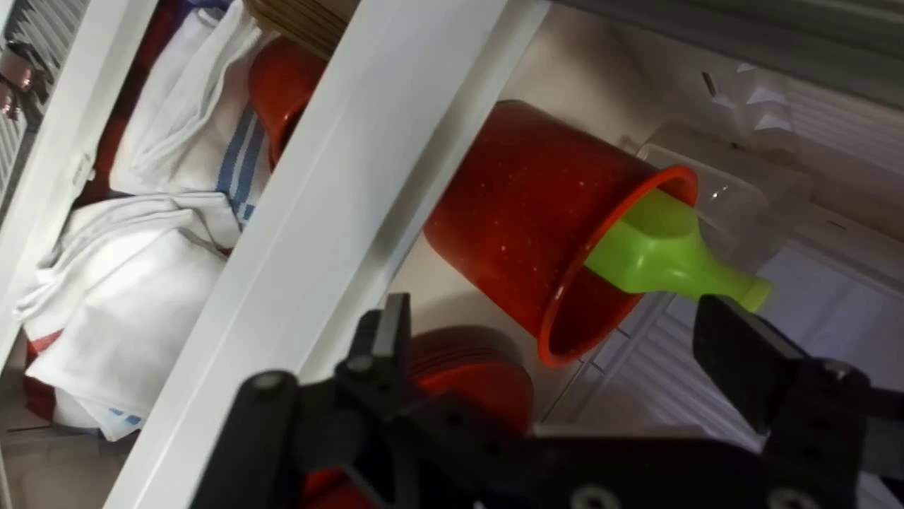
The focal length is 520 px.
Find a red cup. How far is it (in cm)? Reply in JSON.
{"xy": [547, 184], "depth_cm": 19.1}
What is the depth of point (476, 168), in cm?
20.8
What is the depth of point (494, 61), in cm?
15.9
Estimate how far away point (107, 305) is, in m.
0.392
